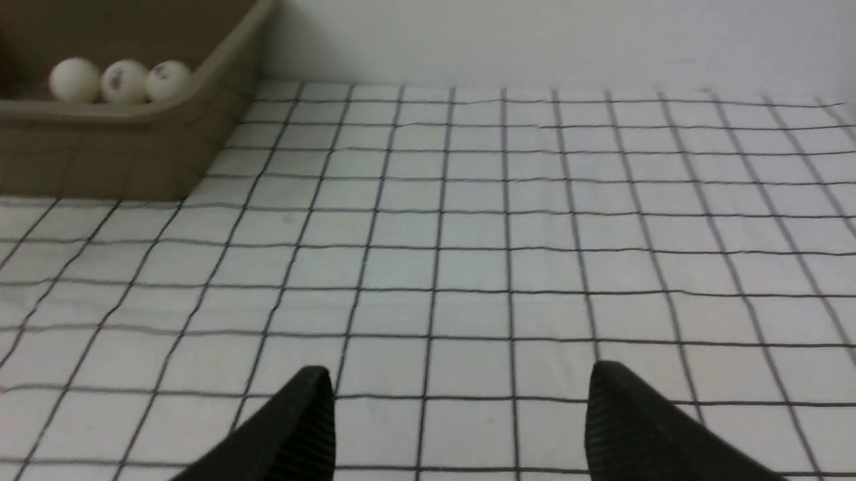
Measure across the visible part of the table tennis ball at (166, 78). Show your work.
Physical span ≈ 4.2 cm
Edge pixels: (149, 96), (182, 63)
Apparent span = sqrt((182 - 149)^2 + (96 - 63)^2) = 47 px
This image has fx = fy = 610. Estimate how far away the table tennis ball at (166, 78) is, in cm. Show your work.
Depth = focal length * physical span / apparent span = 610 * 4.2 / 47 = 54.5 cm
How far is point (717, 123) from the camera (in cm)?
61.1
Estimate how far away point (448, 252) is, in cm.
45.6
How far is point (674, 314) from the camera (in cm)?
40.3
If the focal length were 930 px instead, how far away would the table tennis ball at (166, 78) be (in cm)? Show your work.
Depth = focal length * physical span / apparent span = 930 * 4.2 / 47 = 83.1 cm
